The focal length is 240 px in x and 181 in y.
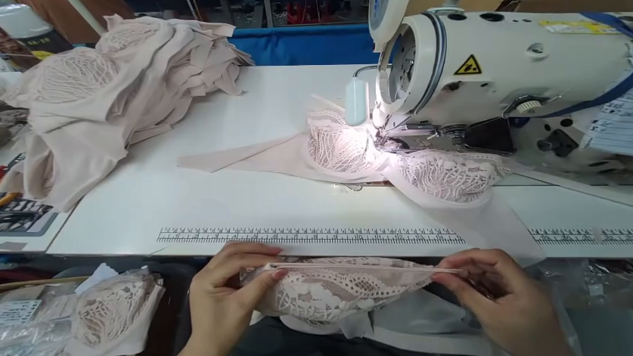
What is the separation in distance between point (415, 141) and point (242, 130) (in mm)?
308

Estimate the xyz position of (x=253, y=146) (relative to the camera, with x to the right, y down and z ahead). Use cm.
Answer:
(-10.8, -7.3, 39.1)

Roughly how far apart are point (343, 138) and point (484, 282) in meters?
0.276

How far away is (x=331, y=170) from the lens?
37.3cm

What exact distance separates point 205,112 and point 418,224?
1.441ft

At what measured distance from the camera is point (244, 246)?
0.267 m

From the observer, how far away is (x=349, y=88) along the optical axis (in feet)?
0.943

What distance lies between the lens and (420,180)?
34.6cm

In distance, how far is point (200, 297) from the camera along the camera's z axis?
0.764ft

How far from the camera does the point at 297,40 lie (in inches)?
26.84

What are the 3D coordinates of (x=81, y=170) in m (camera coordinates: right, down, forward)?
(-0.365, -0.017, 0.340)

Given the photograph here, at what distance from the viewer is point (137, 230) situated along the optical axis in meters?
0.317

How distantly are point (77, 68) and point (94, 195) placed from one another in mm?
241

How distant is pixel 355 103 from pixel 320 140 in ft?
0.406

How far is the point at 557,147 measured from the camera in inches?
14.35

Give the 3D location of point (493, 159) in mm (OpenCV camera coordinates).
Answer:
(259, -41, 373)

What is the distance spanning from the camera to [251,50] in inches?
27.03

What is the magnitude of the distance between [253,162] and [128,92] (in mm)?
227
